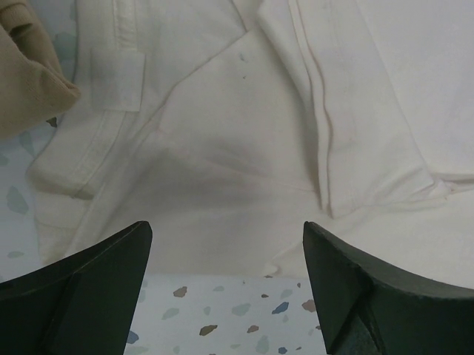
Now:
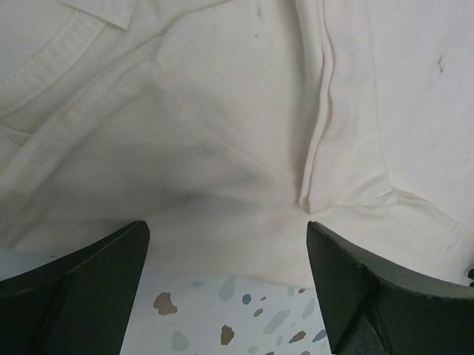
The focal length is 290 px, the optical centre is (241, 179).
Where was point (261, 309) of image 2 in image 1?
out of view
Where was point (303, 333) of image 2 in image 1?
out of view
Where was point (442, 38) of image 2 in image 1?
[458, 87]
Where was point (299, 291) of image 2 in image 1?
hidden
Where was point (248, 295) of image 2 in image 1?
[282, 348]
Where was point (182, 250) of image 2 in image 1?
[216, 327]
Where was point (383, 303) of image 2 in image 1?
on the gripper
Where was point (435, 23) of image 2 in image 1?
[440, 79]
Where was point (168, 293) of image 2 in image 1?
out of view
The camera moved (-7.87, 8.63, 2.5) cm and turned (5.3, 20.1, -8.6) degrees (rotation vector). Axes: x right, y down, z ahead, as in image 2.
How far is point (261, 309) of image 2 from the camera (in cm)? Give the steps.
Match in image 1: out of view, so can't triangulate
Estimated depth: about 21.9 cm
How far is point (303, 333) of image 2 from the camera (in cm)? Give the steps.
Match in image 1: out of view, so can't triangulate
Estimated depth: about 25.7 cm
